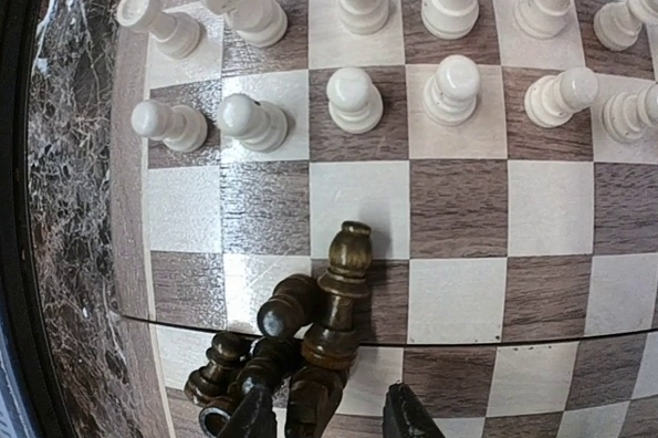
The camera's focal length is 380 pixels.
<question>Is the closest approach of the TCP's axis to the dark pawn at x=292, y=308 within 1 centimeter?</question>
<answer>no</answer>
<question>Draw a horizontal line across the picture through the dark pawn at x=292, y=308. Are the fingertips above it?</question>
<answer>no</answer>
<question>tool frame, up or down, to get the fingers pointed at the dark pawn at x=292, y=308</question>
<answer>up</answer>
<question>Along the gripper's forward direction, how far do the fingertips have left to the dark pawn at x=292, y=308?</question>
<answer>1.4 centimeters</answer>
